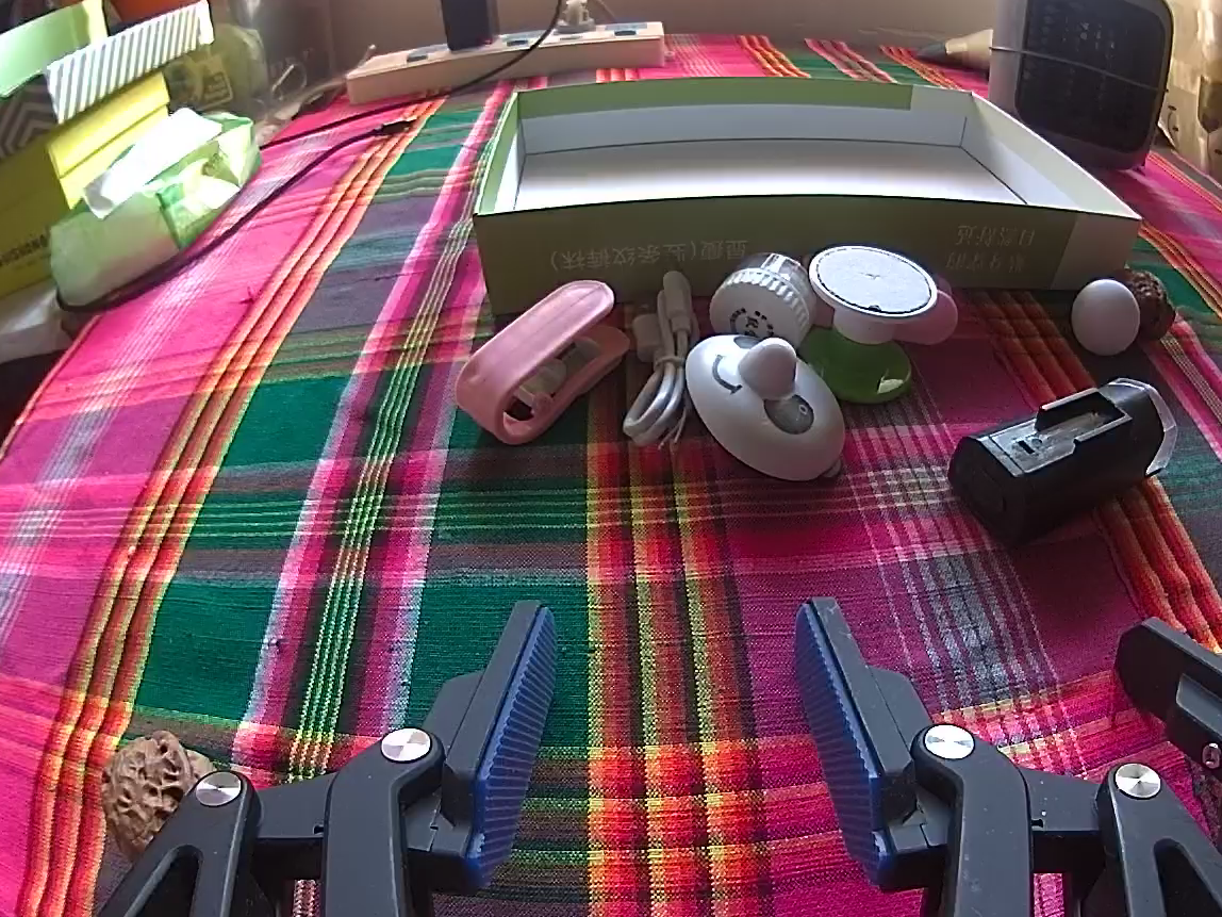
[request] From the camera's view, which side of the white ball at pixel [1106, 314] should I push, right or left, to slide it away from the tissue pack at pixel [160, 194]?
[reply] left
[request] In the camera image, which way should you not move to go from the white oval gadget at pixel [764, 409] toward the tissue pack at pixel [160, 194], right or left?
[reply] right
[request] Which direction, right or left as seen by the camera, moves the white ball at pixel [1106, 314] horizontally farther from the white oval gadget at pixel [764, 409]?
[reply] right
